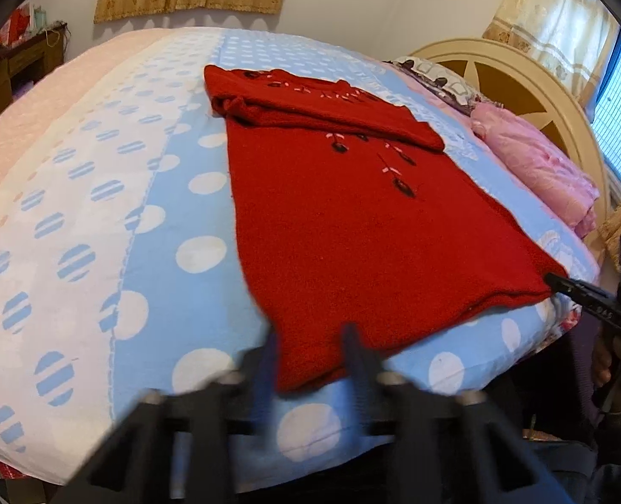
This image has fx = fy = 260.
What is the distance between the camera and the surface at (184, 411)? It's about 0.059 meters away.
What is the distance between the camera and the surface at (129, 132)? It's about 0.203 meters away.
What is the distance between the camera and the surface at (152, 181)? It's about 0.167 meters away.
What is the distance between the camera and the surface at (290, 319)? It's about 0.120 meters away.
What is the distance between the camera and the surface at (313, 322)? It's about 0.121 meters away.
